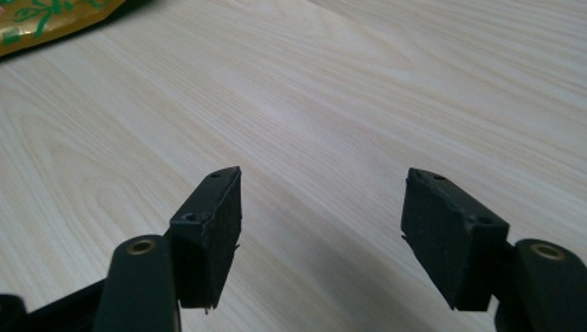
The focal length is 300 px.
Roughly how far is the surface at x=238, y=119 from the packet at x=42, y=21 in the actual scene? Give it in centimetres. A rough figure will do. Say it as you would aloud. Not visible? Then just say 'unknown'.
twenty centimetres
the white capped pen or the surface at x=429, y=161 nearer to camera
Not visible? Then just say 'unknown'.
unknown
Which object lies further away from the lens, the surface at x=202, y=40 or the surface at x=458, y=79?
the surface at x=202, y=40
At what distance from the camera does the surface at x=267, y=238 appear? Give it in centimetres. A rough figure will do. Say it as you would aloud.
fourteen centimetres
